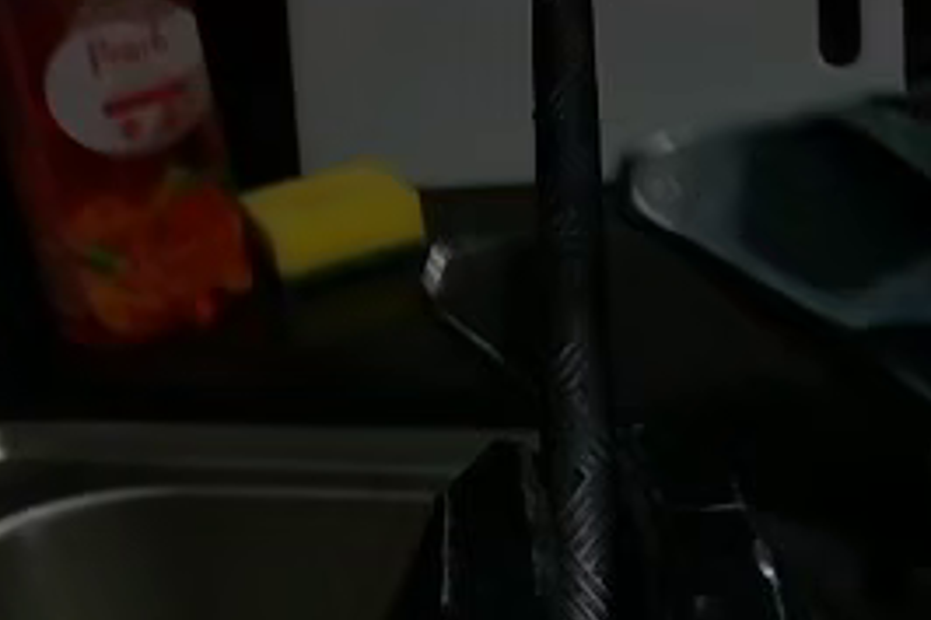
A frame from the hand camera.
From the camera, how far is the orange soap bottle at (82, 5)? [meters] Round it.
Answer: around 0.57 meters
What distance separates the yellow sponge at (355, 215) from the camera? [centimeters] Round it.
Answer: around 65 centimeters
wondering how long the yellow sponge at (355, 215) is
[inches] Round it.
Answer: around 3 inches
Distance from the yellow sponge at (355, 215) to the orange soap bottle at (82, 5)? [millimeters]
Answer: around 157 millimeters
